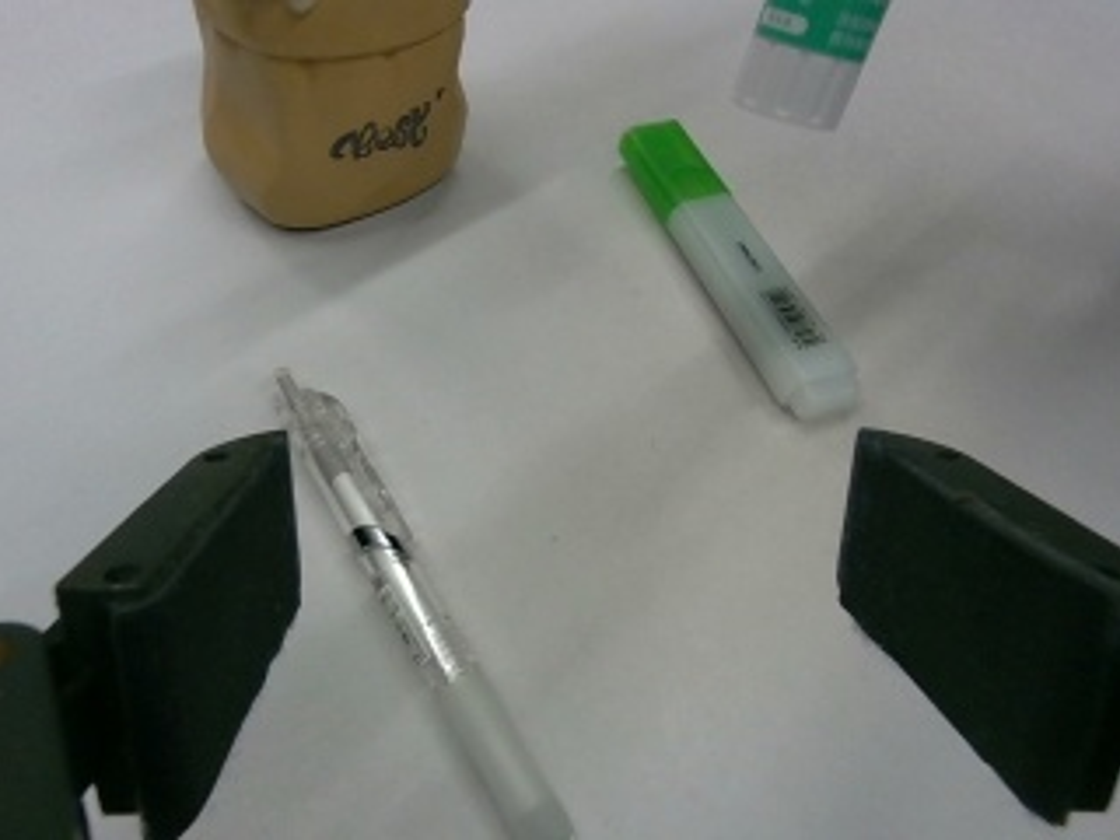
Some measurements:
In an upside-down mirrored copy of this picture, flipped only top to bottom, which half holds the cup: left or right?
left

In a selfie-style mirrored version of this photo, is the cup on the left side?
no

